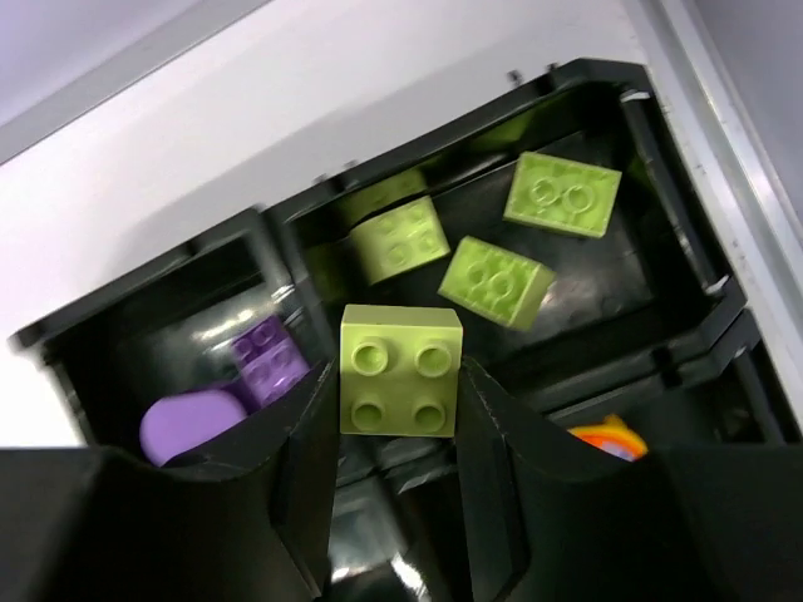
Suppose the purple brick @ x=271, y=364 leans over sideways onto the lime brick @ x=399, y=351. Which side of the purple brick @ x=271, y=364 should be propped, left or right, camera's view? right
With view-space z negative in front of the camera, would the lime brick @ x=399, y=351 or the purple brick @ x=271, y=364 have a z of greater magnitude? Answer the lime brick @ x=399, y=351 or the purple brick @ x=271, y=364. the purple brick
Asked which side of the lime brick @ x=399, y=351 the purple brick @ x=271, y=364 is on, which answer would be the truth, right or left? left
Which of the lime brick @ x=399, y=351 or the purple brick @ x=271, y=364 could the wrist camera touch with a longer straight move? the purple brick
